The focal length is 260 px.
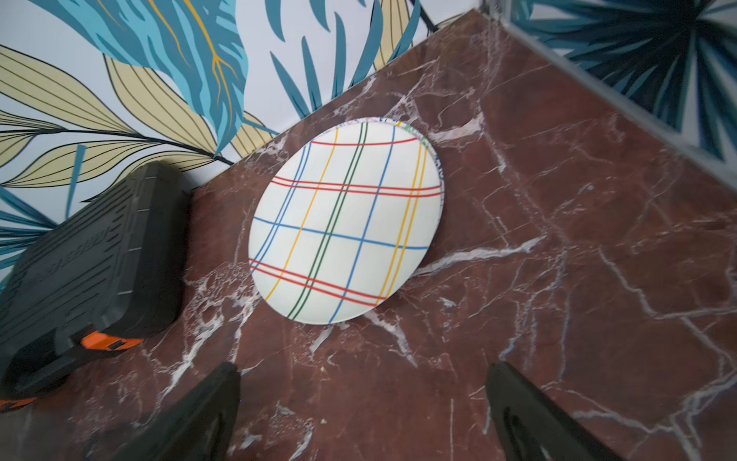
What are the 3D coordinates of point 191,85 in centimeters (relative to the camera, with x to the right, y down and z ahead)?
(-26.6, -20.6, 40.3)

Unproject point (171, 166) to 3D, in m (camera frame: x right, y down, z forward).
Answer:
(-0.343, -0.100, 0.465)

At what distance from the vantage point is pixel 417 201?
285mm

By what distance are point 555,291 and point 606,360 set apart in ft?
0.167

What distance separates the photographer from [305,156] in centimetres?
38.8

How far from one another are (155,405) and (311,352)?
0.226 metres

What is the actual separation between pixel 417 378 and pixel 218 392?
0.609 ft

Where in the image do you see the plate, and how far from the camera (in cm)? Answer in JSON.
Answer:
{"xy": [347, 220], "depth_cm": 31.6}

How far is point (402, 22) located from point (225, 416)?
51.1 centimetres

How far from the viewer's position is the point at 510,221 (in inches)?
9.78

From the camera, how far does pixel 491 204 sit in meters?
0.263

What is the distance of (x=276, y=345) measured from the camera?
0.964 ft

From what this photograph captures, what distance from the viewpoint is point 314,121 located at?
44.2 cm

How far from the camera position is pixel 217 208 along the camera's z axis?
1.457 feet

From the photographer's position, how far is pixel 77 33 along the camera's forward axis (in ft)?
1.072

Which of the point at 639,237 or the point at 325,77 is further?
the point at 325,77

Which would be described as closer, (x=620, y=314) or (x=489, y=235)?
(x=620, y=314)

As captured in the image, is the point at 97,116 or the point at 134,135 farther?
the point at 134,135
